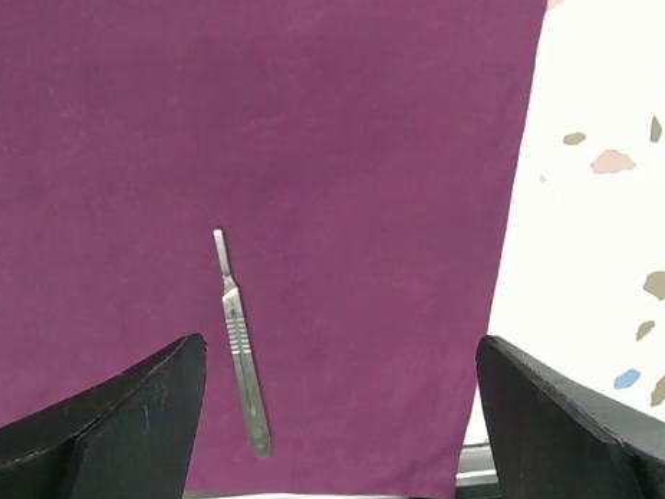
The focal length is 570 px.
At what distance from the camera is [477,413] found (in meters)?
0.306

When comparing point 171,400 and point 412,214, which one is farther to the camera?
point 412,214

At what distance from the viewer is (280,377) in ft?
0.950

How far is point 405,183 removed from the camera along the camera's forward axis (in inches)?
9.88

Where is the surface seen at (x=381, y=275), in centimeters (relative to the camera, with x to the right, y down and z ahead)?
(2.3, 1.2, 26.8)

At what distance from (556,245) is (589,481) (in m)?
0.203

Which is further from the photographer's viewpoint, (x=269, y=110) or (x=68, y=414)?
(x=269, y=110)

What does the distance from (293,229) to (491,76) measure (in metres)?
0.106

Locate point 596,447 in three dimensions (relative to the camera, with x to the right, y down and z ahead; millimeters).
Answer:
(37, 28, 77)

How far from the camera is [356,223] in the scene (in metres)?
0.258

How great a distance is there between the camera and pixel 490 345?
5.37 inches

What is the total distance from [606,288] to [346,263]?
5.15 inches

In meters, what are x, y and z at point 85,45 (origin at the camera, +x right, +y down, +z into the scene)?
(-0.096, -0.079, 0.225)

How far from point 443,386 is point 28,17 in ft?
0.814

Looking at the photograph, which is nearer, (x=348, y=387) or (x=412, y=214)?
(x=412, y=214)

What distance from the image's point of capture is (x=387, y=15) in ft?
0.735

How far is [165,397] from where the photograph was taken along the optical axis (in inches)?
4.50

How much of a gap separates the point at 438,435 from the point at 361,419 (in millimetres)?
45

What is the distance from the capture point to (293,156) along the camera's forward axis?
0.803ft

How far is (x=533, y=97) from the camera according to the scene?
0.239m

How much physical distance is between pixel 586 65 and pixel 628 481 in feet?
0.683

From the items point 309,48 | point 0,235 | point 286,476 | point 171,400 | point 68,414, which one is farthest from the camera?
point 286,476

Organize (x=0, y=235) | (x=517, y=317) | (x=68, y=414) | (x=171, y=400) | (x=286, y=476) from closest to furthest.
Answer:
(x=68, y=414)
(x=171, y=400)
(x=0, y=235)
(x=517, y=317)
(x=286, y=476)
